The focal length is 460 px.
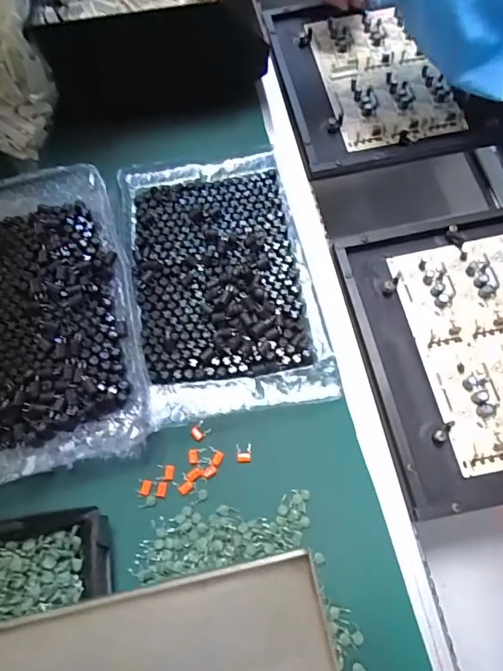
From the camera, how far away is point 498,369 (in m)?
0.404

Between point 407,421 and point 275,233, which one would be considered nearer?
point 407,421

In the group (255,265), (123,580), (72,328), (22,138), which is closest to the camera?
(123,580)

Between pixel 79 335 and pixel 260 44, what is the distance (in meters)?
0.352

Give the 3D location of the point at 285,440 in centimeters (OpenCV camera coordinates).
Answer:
(2.8, 8.7, 38.4)

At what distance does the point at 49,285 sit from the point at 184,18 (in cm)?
28.5

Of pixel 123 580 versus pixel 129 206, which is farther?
pixel 129 206

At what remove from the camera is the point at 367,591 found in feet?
1.147

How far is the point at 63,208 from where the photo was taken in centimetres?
43.4

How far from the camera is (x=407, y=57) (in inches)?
21.50

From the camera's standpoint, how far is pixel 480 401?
390 millimetres

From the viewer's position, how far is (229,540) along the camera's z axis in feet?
1.159

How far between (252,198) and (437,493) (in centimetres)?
31.7

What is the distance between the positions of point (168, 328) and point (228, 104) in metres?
0.284

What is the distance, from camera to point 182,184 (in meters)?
0.482

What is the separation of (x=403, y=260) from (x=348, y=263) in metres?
0.055

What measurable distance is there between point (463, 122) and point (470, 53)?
0.267 ft

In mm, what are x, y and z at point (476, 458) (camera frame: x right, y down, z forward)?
(185, 101, 379)

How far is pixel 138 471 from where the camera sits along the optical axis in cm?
37.7

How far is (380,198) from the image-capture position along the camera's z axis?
0.617m

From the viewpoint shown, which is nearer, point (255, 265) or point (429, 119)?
point (255, 265)

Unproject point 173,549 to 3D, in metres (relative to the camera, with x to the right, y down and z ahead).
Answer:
(-0.060, 0.164, 0.353)

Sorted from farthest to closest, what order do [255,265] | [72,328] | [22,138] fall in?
[22,138] → [255,265] → [72,328]
